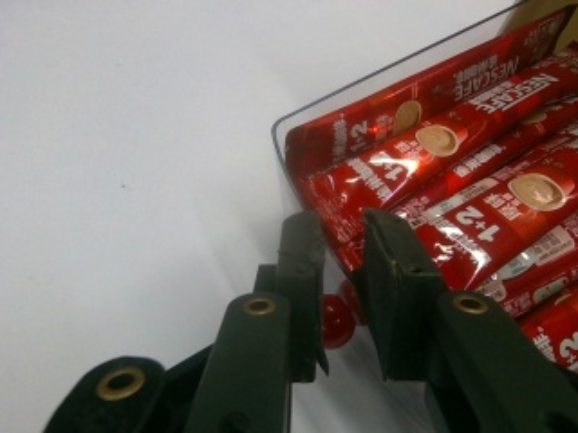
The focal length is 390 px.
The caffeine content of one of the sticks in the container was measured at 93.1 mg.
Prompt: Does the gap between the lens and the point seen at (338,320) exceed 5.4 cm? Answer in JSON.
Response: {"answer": true}

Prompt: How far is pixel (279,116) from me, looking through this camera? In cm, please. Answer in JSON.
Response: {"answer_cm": 22.3}

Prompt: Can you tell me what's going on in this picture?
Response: A dark two-fingered gripper reaches toward a clear container filled with red Nescafe 1+2 coffee sticks, with a shiny red round object near its fingers.

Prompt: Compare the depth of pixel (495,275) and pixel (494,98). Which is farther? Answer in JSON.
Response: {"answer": "pixel (494,98)"}

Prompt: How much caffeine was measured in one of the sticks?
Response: The measured caffeine content was 93.1 mg.

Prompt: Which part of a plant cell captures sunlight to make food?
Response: The chloroplast

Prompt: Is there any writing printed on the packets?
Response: Yes, the packets have printed writing on them.

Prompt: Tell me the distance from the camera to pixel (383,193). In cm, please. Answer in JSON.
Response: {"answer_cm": 13.5}

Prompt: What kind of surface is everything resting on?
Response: A plain white surface

